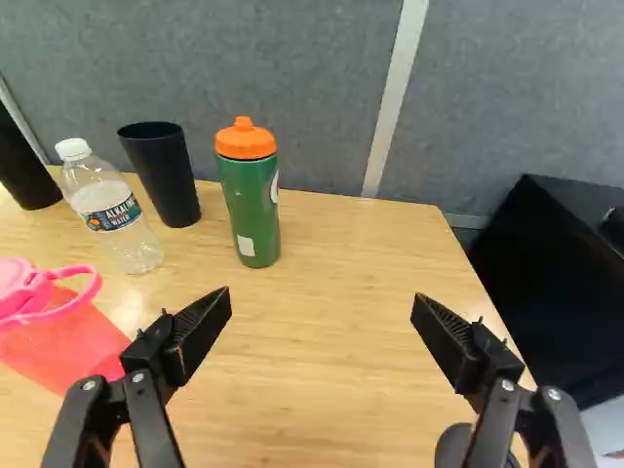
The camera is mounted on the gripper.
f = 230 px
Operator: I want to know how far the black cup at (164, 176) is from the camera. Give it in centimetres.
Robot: 36.9 cm
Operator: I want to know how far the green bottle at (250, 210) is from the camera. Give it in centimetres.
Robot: 30.7 cm
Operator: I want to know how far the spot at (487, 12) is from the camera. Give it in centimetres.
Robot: 37.5 cm
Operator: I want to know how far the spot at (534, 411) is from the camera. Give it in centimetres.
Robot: 9.8 cm
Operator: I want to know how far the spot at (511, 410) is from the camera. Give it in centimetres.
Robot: 9.2 cm
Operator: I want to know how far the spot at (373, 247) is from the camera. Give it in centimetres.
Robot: 45.0 cm
